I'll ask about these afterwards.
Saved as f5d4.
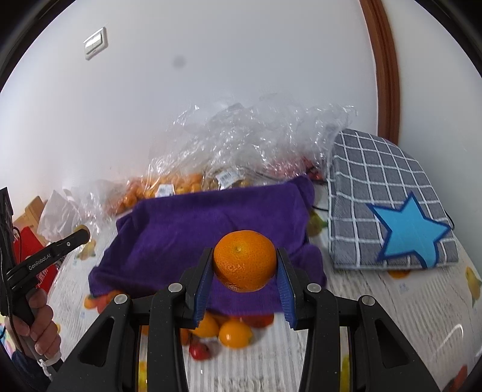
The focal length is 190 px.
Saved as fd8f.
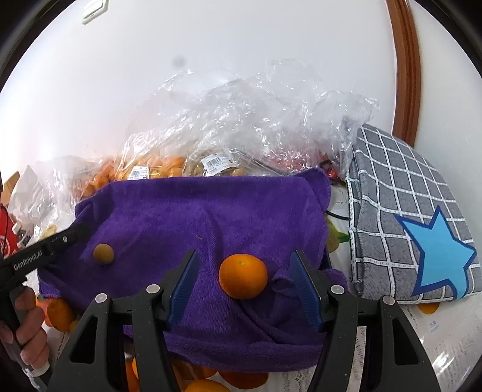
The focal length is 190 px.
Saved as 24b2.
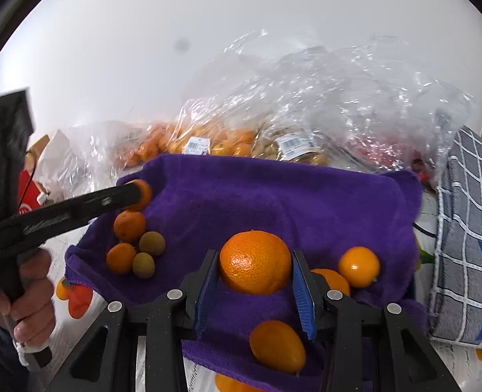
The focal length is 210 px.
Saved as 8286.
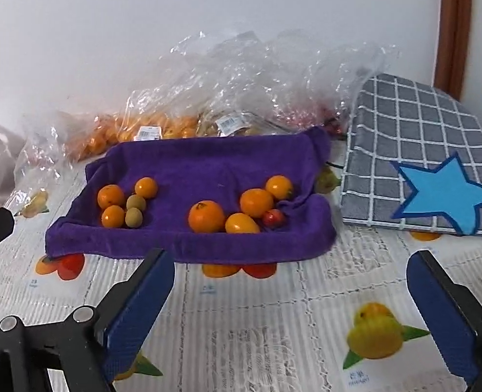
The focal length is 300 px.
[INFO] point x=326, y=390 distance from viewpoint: 21 cm
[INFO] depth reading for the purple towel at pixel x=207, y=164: 48 cm
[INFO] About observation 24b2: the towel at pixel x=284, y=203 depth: 23 cm
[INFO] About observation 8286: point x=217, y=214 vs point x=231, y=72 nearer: point x=217, y=214
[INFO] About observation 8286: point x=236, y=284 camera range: 31 cm
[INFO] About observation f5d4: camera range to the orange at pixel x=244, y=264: 10 cm
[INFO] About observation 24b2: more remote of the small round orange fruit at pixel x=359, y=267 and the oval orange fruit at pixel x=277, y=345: the small round orange fruit
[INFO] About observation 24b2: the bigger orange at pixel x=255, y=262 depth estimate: 10 cm
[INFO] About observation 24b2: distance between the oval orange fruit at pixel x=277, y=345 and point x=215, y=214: 16 cm
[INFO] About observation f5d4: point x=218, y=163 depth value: 40 cm
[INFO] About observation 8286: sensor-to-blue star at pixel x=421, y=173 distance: 36 cm
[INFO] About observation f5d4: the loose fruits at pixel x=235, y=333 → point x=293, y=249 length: 13 cm
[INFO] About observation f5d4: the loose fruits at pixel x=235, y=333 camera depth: 15 cm
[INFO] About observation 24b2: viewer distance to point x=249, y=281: 10 cm
